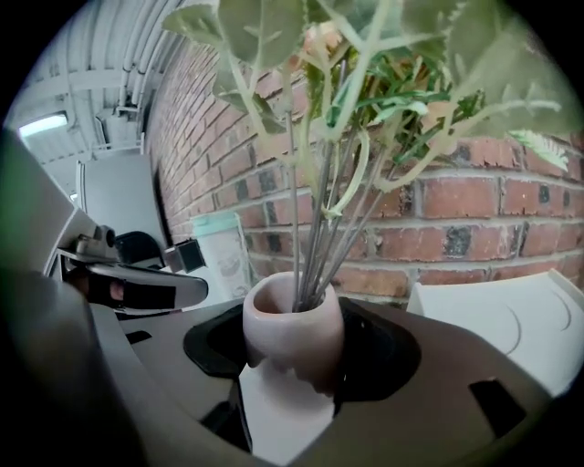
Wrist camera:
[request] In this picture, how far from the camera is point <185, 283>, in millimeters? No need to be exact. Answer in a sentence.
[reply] The estimated depth of point <185, 283> from the camera is 103 millimetres.
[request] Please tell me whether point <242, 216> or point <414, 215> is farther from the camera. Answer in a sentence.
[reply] In terms of distance to the camera, between point <242, 216> and point <414, 215> the larger belongs to point <242, 216>.
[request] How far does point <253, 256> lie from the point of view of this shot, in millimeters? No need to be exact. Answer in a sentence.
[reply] The distance from the camera to point <253, 256> is 310 millimetres.
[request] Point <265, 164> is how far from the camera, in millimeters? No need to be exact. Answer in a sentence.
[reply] From the lens, point <265, 164> is about 220 millimetres away.
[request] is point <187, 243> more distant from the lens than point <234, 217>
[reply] yes
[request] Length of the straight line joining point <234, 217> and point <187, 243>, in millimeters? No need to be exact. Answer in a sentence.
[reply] The direct distance between point <234, 217> and point <187, 243> works out to 422 millimetres.
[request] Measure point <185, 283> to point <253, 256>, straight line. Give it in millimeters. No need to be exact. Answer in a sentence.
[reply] The segment joining point <185, 283> and point <253, 256> has a length of 207 millimetres.
